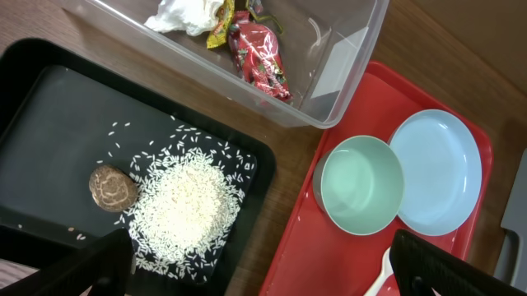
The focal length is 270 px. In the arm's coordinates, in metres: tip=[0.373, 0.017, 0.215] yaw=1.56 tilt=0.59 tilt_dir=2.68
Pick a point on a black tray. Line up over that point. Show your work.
Black tray: at (52, 150)
Where the gripper would land: (208, 191)
Offset right in the picture ~ -0.156 m
Offset up in the picture ~ 0.041 m
Picture right, in the arm's axes = (cos(yaw), sin(yaw)) = (cos(1.56), sin(1.56)) = (0.011, 1.000)
Picture up, in the arm's axes = (-sin(yaw), cos(yaw)) = (-1.000, 0.011)
Move = offset right * picture right + offset up * picture up = -0.156 * (0.011, 1.000) + 0.041 * (-1.000, 0.011) = (-0.043, -0.156) m
Target = tip + move = (0.373, 0.017) + (-0.043, -0.156) = (0.330, -0.139) m
Distance to move = sqrt((-0.043)**2 + (-0.156)**2) = 0.162 m
Lined up before the move (within 0.02 m)? 0.162 >= 0.02, so no
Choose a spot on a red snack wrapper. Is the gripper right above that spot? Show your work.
Red snack wrapper: at (253, 41)
Where the gripper would land: (208, 191)
Offset right in the picture ~ 0.041 m
Offset up in the picture ~ 0.168 m
Picture right, in the arm's axes = (cos(yaw), sin(yaw)) = (cos(1.56), sin(1.56)) = (0.011, 1.000)
Picture up, in the arm's axes = (-sin(yaw), cos(yaw)) = (-1.000, 0.011)
Move = offset right * picture right + offset up * picture up = 0.041 * (0.011, 1.000) + 0.168 * (-1.000, 0.011) = (-0.168, 0.043) m
Target = tip + move = (0.373, 0.017) + (-0.168, 0.043) = (0.205, 0.060) m
Distance to move = sqrt((-0.168)**2 + 0.043**2) = 0.173 m
Lined up (within 0.02 m)? 0.173 >= 0.02, so no
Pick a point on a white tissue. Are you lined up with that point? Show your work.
White tissue: at (184, 15)
Where the gripper would land: (208, 191)
Offset right in the picture ~ -0.034 m
Offset up in the picture ~ 0.191 m
Picture right, in the arm's axes = (cos(yaw), sin(yaw)) = (cos(1.56), sin(1.56)) = (0.011, 1.000)
Picture up, in the arm's axes = (-sin(yaw), cos(yaw)) = (-1.000, 0.011)
Move = offset right * picture right + offset up * picture up = -0.034 * (0.011, 1.000) + 0.191 * (-1.000, 0.011) = (-0.191, -0.032) m
Target = tip + move = (0.373, 0.017) + (-0.191, -0.032) = (0.182, -0.015) m
Distance to move = sqrt((-0.191)**2 + (-0.032)**2) = 0.194 m
Lined up (within 0.02 m)? 0.194 >= 0.02, so no
